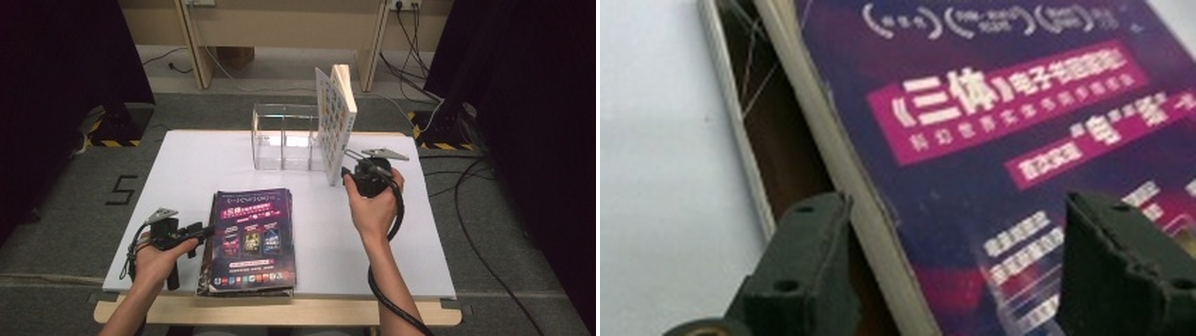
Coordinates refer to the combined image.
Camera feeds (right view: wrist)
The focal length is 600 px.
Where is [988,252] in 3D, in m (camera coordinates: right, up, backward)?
(0.024, -0.023, -0.160)

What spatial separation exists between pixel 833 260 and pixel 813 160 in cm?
9.2

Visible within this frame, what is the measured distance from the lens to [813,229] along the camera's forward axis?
0.296 ft

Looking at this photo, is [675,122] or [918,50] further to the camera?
[918,50]

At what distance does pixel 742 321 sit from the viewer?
73 mm

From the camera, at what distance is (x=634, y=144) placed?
16.1 cm

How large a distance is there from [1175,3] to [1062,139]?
186 mm

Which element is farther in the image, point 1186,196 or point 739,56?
point 1186,196

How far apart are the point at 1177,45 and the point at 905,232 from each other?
18.5 centimetres

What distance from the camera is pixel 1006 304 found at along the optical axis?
0.498 feet

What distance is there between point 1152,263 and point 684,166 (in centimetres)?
12.5

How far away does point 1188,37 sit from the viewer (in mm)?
317

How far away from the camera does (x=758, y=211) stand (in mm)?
160

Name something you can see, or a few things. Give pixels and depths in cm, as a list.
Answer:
- brown book [783,158]: 16.9 cm

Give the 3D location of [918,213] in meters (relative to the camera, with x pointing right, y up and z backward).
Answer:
(0.006, -0.012, -0.158)

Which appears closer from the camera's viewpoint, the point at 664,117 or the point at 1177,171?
the point at 664,117

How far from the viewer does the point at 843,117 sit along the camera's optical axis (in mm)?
166

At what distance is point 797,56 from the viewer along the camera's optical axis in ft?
0.576
